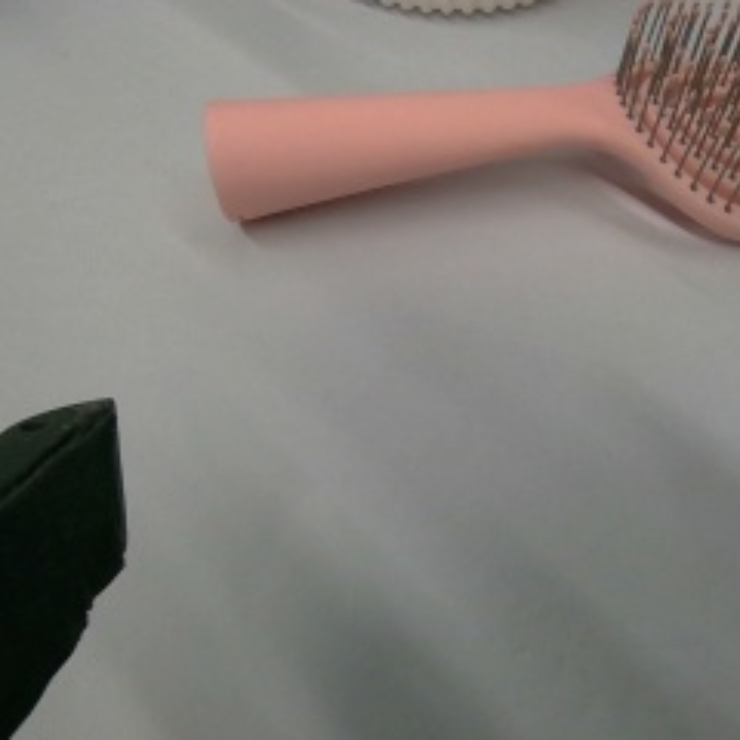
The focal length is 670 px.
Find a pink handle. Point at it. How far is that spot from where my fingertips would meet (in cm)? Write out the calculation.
Where the fingertips would meet: pixel (433, 421), depth: about 11.2 cm
Pink handle: pixel (303, 152), depth: about 16.1 cm
Ahead = object depth - fingertip depth = 16.1 - 11.2 = 4.9 cm
Right of the fingertips: about -2.7 cm
Down from the fingertips: about -6.1 cm
Distance = sqrt(ahead^2 + right^2 + down^2) = sqrt(4.9^2 + (-2.7)^2 + (-6.1)^2) = 8.3 cm
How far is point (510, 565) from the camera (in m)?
0.13
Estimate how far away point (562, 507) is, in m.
0.14
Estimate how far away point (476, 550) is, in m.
0.13
